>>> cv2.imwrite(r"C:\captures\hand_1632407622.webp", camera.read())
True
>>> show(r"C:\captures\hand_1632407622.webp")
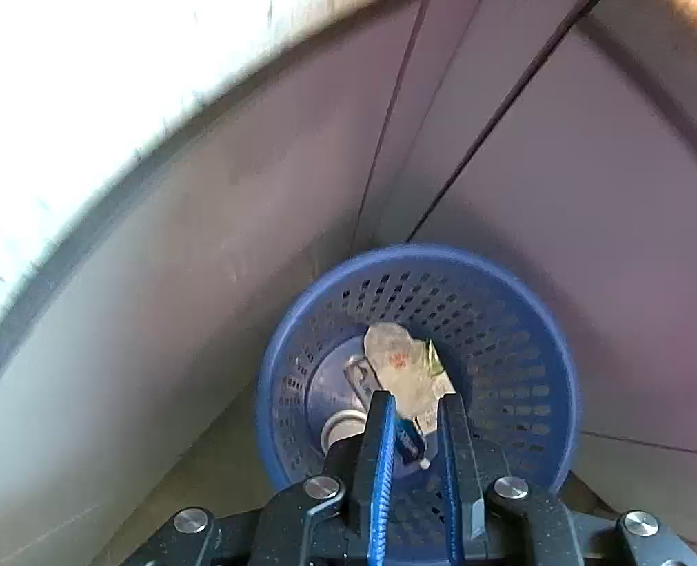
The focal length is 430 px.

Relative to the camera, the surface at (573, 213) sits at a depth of 24.4 cm.
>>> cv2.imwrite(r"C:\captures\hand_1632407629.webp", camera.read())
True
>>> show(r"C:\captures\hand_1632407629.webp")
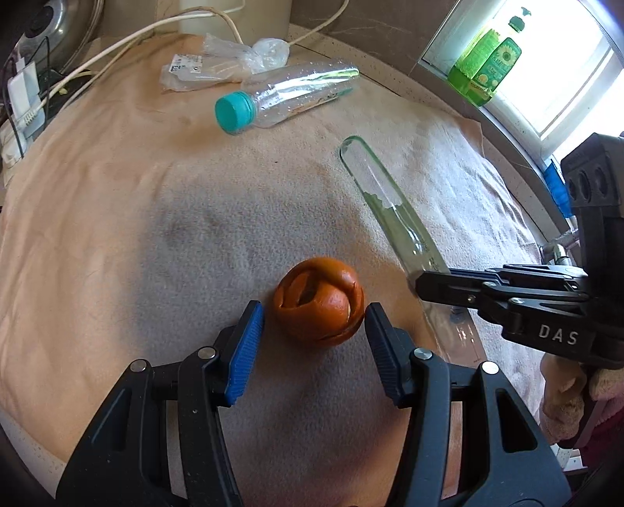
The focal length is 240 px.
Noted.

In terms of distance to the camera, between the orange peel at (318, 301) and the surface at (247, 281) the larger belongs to the surface at (247, 281).
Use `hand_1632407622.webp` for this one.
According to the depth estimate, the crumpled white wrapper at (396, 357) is 49.1 cm from the camera.
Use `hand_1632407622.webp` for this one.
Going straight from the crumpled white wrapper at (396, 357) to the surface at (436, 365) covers 5.1 cm.
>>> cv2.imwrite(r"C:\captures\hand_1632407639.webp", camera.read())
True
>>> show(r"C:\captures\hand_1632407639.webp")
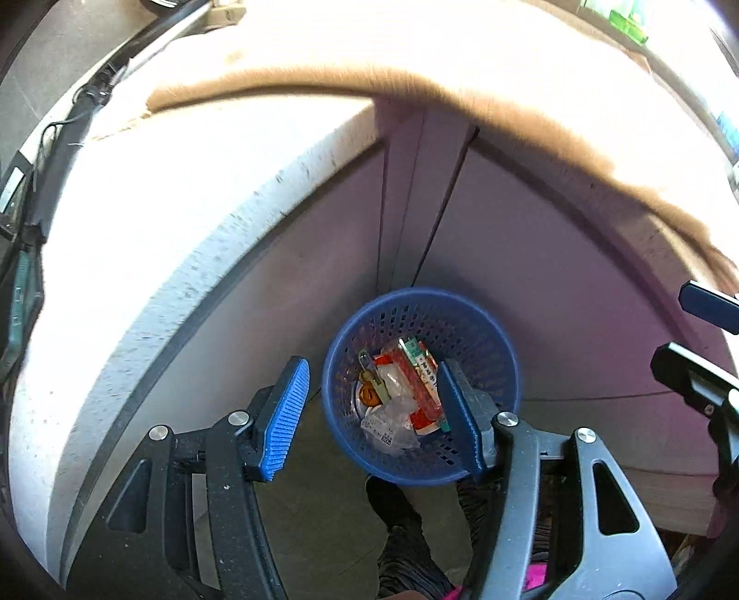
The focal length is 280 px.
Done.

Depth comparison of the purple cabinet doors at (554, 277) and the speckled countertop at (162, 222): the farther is the purple cabinet doors.
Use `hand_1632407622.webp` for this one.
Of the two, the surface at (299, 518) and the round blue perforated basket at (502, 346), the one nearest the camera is the surface at (299, 518).
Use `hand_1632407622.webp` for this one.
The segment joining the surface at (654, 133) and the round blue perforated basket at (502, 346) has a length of 26.4 cm.
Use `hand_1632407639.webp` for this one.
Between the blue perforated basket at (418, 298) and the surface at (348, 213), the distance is 17.7 cm.
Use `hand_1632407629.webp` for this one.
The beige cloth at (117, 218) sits 11.8 cm from the camera.
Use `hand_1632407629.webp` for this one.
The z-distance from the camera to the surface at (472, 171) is 27.6 cm.
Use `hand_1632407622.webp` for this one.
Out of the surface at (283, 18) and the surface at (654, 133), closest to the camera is the surface at (283, 18).
